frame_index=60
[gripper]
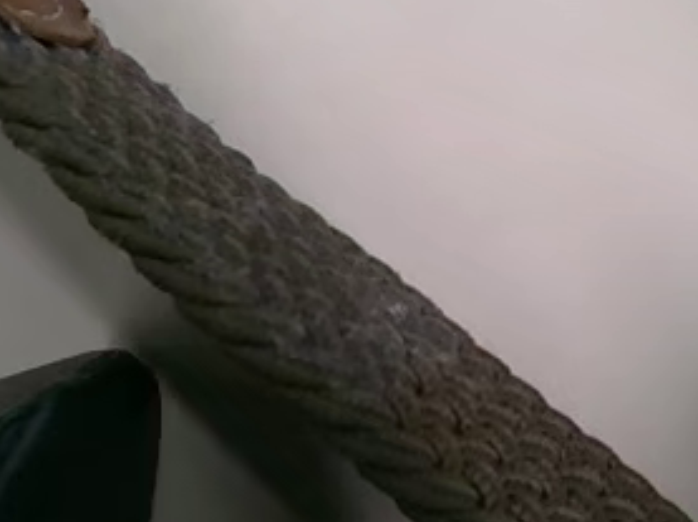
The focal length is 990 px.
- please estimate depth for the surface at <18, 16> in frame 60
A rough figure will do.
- 0.08 m
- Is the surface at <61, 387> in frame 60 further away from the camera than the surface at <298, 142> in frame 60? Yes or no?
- No
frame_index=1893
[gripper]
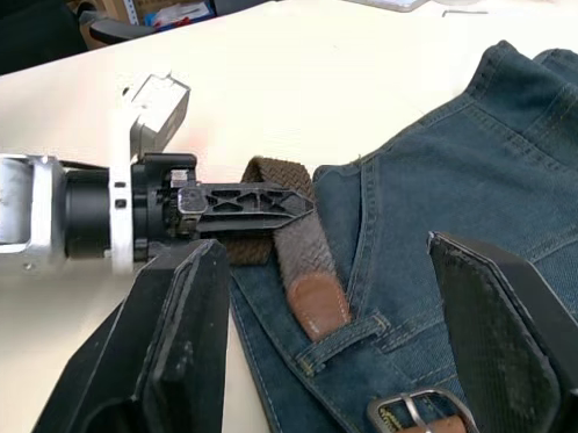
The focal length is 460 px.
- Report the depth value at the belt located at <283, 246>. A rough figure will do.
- 0.27 m
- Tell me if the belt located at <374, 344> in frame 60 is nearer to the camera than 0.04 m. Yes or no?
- No
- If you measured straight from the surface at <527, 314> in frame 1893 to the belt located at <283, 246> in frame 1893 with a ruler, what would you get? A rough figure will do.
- 0.21 m
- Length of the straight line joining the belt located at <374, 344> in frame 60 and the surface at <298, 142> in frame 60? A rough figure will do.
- 0.03 m
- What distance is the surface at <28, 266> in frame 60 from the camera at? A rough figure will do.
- 0.10 m
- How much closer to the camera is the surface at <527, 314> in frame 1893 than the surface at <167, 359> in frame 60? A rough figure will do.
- 0.03 m
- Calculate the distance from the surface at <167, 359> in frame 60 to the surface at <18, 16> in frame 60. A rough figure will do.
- 0.03 m
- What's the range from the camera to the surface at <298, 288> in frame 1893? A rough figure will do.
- 0.25 m
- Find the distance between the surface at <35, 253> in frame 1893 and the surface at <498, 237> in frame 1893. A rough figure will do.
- 0.26 m
